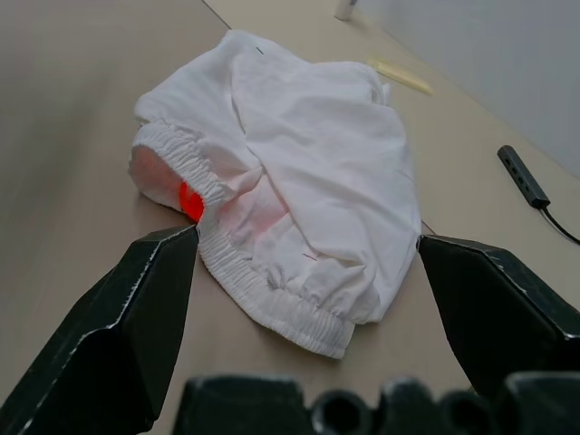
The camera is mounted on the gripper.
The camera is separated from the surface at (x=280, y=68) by 35.9 centimeters.
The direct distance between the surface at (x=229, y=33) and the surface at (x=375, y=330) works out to 31.3 centimeters.
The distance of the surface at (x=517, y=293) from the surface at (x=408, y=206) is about 22.6 centimeters.
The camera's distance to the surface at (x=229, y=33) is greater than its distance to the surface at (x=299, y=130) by 5.8 centimeters.
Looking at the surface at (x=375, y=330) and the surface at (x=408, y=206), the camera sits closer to the surface at (x=375, y=330).
